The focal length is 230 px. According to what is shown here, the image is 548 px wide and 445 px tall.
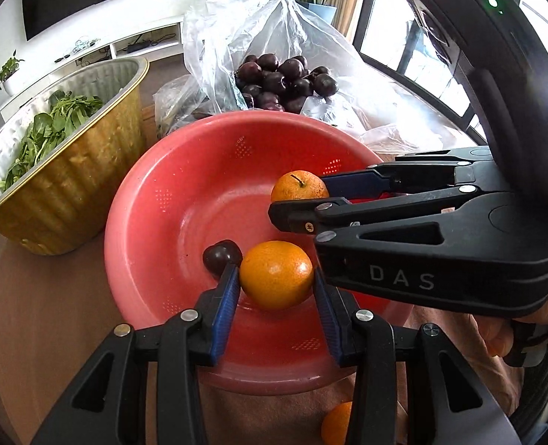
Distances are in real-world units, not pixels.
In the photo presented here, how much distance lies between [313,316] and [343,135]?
0.452 ft

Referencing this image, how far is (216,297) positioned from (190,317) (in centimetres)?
1.7

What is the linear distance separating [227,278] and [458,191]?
0.346 ft

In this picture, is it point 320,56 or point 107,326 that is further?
point 320,56

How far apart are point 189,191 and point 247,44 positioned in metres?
0.183

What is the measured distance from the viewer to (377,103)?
0.711ft

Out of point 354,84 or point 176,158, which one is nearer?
point 176,158

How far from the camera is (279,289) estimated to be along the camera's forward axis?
0.345 feet

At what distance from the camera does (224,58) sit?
17.0 centimetres

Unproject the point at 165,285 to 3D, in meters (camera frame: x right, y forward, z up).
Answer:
(-0.066, 0.126, -0.039)

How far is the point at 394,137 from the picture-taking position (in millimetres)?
188

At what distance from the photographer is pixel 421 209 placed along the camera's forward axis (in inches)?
2.79

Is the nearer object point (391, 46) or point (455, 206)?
point (455, 206)

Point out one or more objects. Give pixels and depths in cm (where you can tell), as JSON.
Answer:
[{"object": "red colander bowl", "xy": [178, 182], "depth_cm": 16.3}, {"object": "loose orange", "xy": [337, 425]}]

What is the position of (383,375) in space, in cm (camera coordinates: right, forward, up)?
(3.0, 4.8, -4.2)

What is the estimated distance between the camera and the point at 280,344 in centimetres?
11.8

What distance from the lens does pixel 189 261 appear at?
0.522 ft

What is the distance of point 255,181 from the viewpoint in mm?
199
